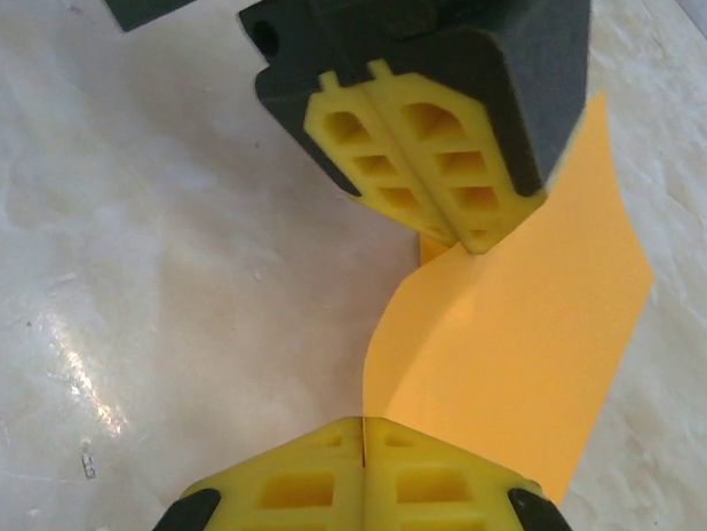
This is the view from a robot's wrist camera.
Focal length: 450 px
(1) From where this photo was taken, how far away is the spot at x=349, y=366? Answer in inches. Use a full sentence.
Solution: From where the picture was taken, the spot at x=349, y=366 is about 5.3 inches away.
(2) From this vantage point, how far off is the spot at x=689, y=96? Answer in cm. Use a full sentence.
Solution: The camera sees the spot at x=689, y=96 at a depth of 34.8 centimeters.
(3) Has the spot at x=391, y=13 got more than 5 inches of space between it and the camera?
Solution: no
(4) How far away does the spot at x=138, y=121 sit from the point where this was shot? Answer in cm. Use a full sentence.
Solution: Seen from the camera, the spot at x=138, y=121 lies at a depth of 13.8 centimeters.
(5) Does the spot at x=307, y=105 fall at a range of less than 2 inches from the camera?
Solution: no
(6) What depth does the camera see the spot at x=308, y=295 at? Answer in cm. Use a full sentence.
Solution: The distance from the camera to the spot at x=308, y=295 is 13.9 centimeters.
